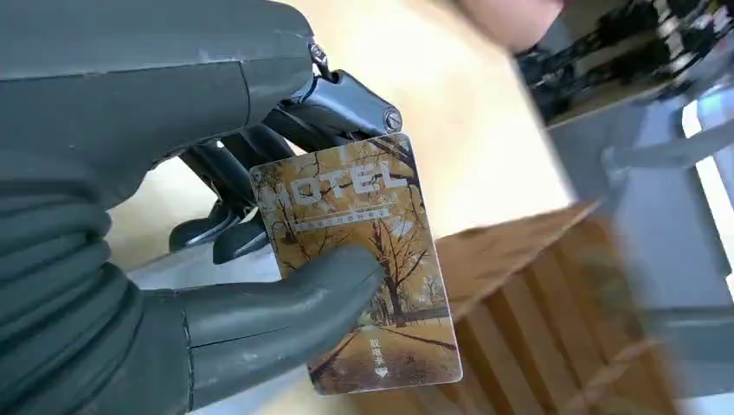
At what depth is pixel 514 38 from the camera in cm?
49.7

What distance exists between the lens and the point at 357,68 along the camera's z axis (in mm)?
301

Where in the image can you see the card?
(407, 299)
